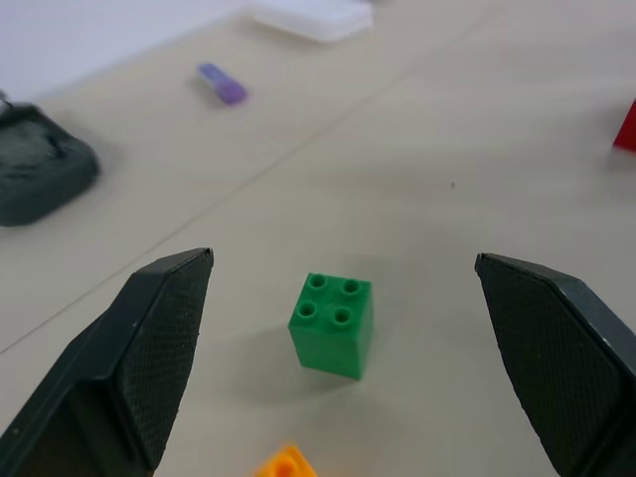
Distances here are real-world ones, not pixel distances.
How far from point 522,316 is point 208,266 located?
0.07 meters

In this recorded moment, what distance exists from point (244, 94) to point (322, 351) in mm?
344

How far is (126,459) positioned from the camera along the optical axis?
0.209 ft

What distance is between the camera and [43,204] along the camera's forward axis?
1.079 feet

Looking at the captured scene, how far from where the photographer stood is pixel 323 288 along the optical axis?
18.2 centimetres

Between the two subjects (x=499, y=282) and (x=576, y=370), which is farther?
(x=499, y=282)

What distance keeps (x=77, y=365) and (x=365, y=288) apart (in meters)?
0.14

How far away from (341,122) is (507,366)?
0.32 meters

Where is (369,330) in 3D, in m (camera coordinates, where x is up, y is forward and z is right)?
(-0.044, 0.192, 0.025)

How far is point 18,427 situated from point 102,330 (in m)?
0.02

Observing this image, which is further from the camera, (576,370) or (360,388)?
(360,388)

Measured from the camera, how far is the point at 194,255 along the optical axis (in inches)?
3.62

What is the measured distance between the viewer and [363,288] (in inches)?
7.07

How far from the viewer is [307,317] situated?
172 mm

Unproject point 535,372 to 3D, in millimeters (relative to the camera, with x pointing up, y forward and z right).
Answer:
(-26, 75, 42)

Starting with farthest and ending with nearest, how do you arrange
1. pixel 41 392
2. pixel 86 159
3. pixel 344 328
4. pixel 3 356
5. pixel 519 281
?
pixel 86 159 > pixel 3 356 > pixel 344 328 > pixel 519 281 > pixel 41 392

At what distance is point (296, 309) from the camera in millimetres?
176

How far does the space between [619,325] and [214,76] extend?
0.47 metres

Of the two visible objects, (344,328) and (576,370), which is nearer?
(576,370)

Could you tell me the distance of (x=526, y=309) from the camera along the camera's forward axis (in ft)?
0.26

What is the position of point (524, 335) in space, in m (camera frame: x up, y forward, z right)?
(-0.019, 0.079, 0.042)

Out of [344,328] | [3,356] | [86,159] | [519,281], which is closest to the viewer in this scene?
[519,281]

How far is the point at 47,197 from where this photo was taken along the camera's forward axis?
327mm
